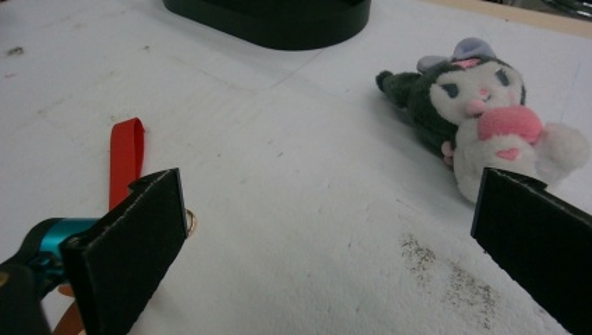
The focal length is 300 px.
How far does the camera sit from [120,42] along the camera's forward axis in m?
0.335

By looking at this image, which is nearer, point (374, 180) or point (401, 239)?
point (401, 239)

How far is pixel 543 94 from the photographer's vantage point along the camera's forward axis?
0.780 ft

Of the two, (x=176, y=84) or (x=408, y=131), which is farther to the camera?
(x=176, y=84)

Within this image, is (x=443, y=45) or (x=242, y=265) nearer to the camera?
(x=242, y=265)

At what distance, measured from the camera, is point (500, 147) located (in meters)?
0.147

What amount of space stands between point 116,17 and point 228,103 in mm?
250

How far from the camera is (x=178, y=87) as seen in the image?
27.4 cm

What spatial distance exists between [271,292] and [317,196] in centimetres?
6.4

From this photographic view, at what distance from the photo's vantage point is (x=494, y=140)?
0.149 m

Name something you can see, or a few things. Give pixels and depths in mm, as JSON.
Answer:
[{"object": "plush", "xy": [481, 113], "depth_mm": 163}]

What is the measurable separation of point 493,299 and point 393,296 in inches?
1.89

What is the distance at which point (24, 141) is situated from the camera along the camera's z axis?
0.241 meters

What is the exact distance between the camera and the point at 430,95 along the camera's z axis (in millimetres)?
181

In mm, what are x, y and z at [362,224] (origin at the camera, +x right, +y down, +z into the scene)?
(39, 33, 177)

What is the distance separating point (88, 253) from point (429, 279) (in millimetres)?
152

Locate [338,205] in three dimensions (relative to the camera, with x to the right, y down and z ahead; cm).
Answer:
(2.6, 2.4, 18.6)

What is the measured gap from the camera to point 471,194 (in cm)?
16.8
